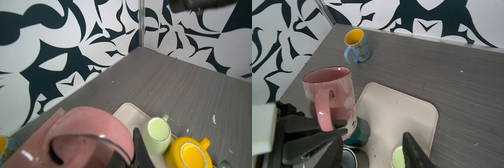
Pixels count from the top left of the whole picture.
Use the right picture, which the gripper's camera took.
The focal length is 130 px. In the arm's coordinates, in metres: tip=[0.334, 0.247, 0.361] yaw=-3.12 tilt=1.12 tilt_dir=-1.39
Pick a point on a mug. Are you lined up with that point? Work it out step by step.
Mug: at (330, 92)
Going straight down, the gripper lands at: (409, 157)
Offset right in the picture: about -0.082 m
Offset up in the picture: about 0.069 m
Picture right, in the arm's axes = (cos(yaw), sin(yaw)) = (cos(-3.12), sin(-3.12)) = (-1.000, -0.022)
Picture up, in the arm's axes = (-sin(yaw), cos(yaw)) = (0.022, -1.000)
Move = offset right * picture right + offset up * picture up = -0.082 * (-1.000, -0.022) + 0.069 * (0.022, -1.000) = (0.084, -0.067) m
Goal = tip + move = (0.334, 0.247) + (0.084, -0.067) = (0.418, 0.180) m
Length of the move = sqrt(0.084^2 + (-0.067)^2) = 0.107 m
Lined up (within 0.02 m)? 0.107 >= 0.02, so no
